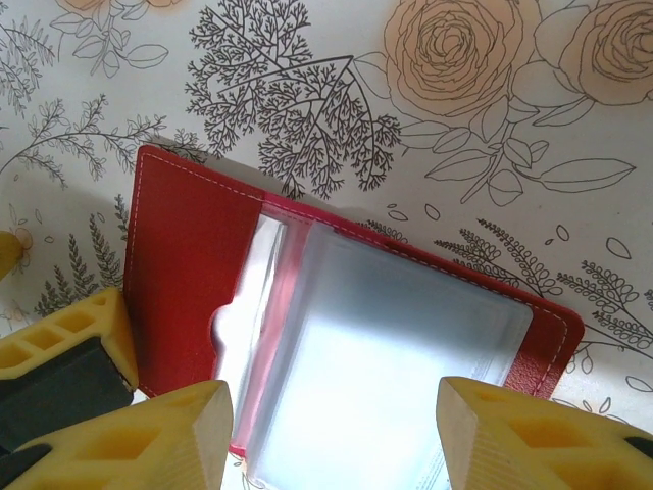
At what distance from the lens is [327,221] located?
0.128 meters

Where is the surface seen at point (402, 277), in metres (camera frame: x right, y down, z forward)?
(0.022, 0.010, 0.120)

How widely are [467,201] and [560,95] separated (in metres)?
0.035

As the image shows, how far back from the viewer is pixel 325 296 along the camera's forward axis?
5.10 inches

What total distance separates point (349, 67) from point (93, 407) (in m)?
0.141

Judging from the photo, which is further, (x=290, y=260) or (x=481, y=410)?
(x=290, y=260)

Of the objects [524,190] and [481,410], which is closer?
[481,410]

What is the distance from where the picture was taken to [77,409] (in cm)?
13.0

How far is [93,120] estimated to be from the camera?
0.164 m

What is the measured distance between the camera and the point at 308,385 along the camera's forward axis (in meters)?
0.137

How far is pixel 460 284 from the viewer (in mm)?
115

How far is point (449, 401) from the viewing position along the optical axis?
0.085m

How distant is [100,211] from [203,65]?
80 millimetres

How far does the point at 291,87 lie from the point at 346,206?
43 mm

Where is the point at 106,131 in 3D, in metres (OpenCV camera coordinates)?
(-0.092, -0.047, 0.162)

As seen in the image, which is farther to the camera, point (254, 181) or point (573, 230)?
point (254, 181)

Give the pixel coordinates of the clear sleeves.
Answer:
(398, 348)

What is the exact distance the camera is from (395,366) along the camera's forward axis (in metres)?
0.126
